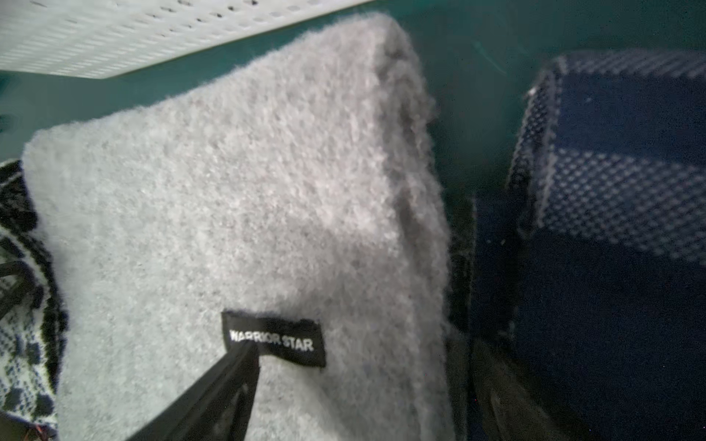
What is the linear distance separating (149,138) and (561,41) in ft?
0.594

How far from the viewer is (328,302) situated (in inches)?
3.62

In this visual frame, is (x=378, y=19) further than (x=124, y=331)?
No

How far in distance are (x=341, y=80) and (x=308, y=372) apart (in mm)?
102

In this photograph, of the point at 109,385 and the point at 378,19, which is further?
the point at 109,385

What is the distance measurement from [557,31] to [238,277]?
155 millimetres

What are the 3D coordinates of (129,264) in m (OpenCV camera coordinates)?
(-0.134, 0.025, 0.148)

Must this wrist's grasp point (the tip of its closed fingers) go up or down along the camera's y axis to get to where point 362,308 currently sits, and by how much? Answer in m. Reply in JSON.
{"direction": "up", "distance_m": 0.021}

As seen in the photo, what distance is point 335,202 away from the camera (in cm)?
8.4

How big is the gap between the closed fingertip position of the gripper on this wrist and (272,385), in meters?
0.043

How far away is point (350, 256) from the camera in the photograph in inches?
3.36

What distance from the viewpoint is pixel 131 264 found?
14.7 cm

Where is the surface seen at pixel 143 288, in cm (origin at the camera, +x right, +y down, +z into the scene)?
(-12.3, 3.8, 14.4)

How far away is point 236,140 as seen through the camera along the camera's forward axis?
0.100 meters

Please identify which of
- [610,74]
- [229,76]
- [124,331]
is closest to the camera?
[610,74]

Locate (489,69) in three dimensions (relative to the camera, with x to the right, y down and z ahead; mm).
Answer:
(54, -56, 99)

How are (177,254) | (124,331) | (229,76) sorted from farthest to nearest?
(124,331) → (177,254) → (229,76)

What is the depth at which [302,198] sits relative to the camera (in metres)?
0.091

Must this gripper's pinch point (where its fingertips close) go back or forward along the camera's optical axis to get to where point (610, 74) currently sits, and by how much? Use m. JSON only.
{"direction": "back", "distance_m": 0.021}

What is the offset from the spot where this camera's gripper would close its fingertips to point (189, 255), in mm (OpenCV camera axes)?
(-82, -33, 28)

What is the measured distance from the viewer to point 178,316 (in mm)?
130

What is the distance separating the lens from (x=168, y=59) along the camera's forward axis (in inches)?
6.51

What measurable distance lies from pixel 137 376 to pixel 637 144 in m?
0.252

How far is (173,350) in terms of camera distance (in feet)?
0.443

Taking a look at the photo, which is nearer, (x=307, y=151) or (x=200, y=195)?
(x=307, y=151)

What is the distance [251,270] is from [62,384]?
221 millimetres

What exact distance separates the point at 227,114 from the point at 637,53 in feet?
0.455
